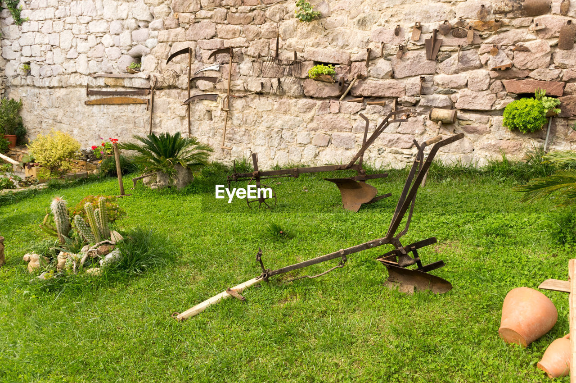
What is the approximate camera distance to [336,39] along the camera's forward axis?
6270mm

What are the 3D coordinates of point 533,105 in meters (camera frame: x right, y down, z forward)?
(3.26, -1.14, 5.04)

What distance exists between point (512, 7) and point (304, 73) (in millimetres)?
3114

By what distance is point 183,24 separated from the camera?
291 inches

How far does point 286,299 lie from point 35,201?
5.26 meters

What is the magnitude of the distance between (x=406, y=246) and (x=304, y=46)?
4760 mm

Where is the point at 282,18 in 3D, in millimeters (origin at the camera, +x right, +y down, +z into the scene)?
(-97, -2987, 6590)

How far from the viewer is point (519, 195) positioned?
14.9 feet

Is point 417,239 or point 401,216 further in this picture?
point 417,239

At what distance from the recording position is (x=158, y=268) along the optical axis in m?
3.43

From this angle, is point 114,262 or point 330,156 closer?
point 114,262

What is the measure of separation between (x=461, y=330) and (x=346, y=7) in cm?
540

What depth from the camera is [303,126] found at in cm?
673

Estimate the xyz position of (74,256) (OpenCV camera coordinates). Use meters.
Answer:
(-1.90, 0.57, 3.38)

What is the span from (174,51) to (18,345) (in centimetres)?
632

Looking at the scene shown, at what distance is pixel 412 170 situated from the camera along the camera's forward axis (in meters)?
2.64

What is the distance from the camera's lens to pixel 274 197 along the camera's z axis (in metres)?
5.32

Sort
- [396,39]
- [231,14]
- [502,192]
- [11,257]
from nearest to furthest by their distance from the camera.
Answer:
[11,257] → [502,192] → [396,39] → [231,14]

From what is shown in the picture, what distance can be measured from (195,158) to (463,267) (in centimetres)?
437

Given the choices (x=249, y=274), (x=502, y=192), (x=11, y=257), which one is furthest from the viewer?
(x=502, y=192)

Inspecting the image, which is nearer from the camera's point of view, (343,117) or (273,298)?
(273,298)

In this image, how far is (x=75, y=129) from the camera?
29.5 feet

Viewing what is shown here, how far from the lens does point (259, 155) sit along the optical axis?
7184mm
